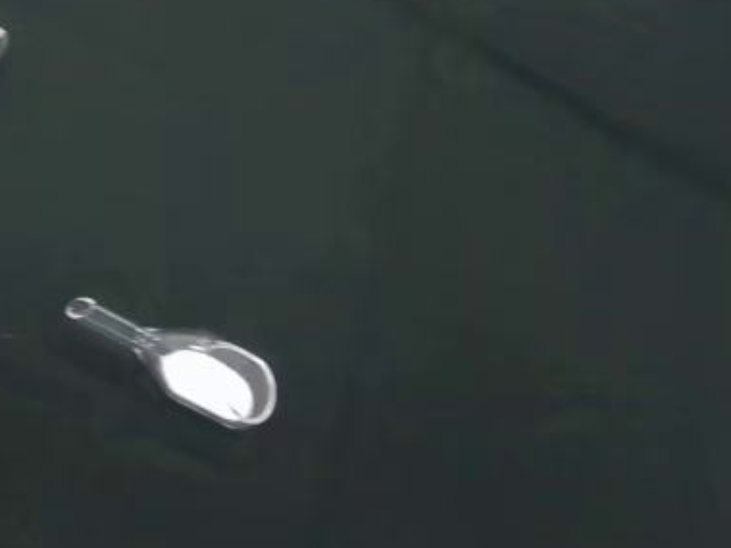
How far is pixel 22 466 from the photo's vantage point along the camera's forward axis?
49.5cm

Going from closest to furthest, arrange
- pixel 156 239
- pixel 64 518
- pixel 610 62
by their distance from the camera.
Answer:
pixel 64 518 < pixel 156 239 < pixel 610 62

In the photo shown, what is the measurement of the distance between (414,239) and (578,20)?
247 millimetres

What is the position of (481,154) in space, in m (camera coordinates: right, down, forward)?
(0.070, -0.072, 0.708)

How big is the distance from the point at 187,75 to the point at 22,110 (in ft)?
0.317

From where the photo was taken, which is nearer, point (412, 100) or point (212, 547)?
point (212, 547)

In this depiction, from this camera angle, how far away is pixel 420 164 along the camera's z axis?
67.9cm

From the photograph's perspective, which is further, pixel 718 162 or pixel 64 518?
pixel 718 162

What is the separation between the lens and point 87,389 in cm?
52.3

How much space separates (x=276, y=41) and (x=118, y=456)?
26.2 cm

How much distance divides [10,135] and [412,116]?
0.245m

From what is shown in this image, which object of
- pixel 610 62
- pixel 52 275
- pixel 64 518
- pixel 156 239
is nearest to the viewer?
pixel 64 518

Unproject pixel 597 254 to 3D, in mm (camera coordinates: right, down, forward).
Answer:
(140, -12, 726)

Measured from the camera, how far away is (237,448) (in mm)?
550

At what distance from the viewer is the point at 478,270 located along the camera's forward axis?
0.671m

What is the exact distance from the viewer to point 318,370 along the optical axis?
1.935ft

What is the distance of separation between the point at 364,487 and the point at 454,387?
83mm

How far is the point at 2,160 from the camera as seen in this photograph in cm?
54.3

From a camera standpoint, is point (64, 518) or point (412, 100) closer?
point (64, 518)

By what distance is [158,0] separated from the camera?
24.69 inches

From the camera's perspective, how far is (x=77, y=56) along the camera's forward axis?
58.7cm

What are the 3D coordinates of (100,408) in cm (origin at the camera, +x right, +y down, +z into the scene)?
(-11.8, 6.0, 52.3)

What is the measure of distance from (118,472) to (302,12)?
299mm
